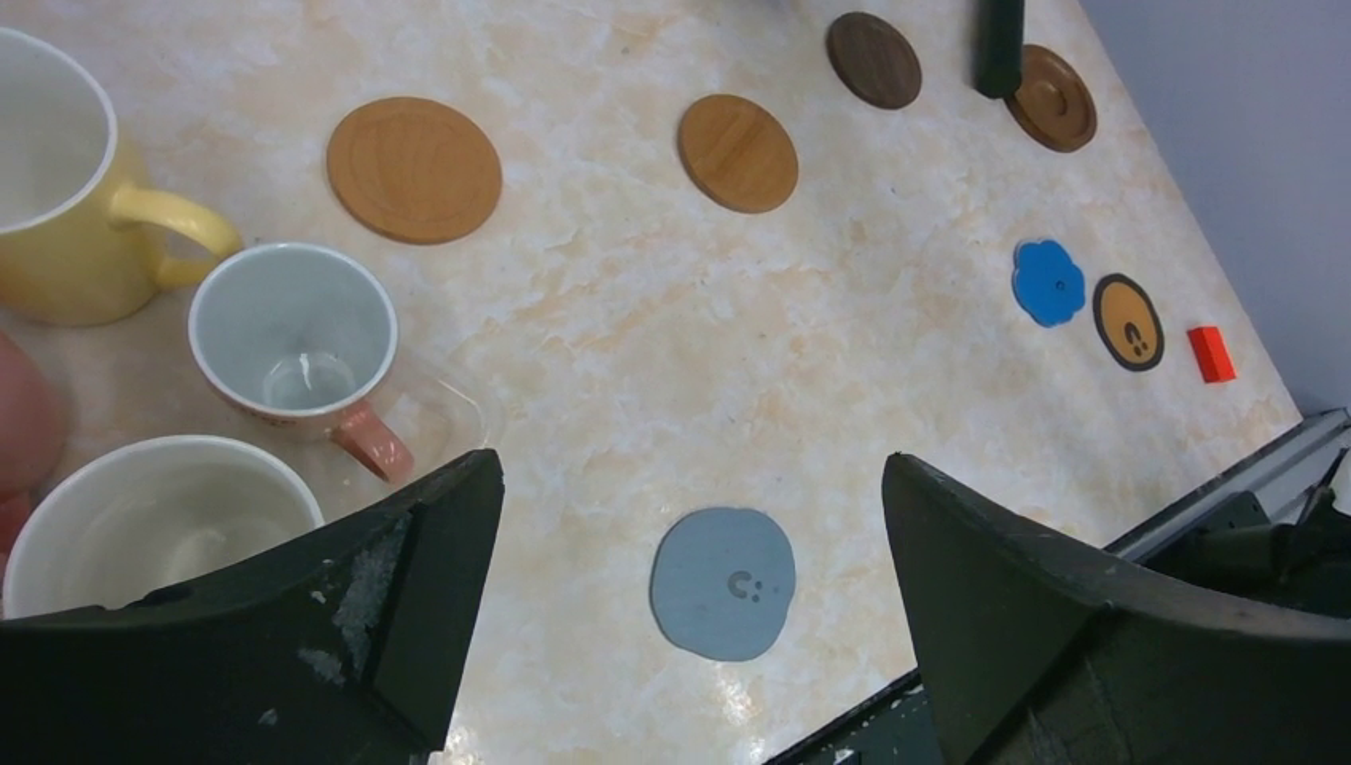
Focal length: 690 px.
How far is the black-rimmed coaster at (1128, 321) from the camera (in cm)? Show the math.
Physical size ≈ 8.7 cm
Edge pixels: (1106, 276), (1149, 369)
Size in the image = √((1149 − 1106)² + (369 − 276)²) = 102 px
Depth = focal length × physical size ÷ size in the image = 690 × 8.7 ÷ 102 = 58.9 cm
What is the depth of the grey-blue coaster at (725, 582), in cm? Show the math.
Physical size ≈ 8.2 cm
Edge pixels: (703, 657), (740, 509)
Size in the image = √((740 − 703)² + (657 − 509)²) = 153 px
Depth = focal length × physical size ÷ size in the image = 690 × 8.2 ÷ 153 = 37.0 cm
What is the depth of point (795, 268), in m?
0.466
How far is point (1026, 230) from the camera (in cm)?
57.3
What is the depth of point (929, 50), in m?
0.594
